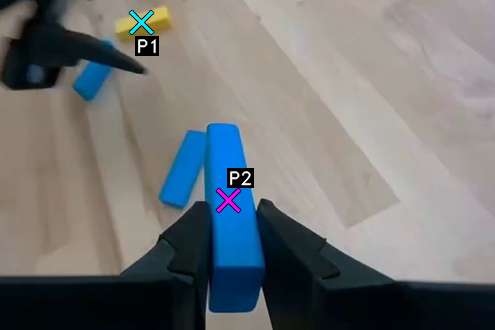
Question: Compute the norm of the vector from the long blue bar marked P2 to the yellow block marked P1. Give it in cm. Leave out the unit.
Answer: 37

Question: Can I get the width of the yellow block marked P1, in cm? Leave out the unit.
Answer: 3

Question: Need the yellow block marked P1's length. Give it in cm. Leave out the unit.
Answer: 8

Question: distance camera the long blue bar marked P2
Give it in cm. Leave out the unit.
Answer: 10

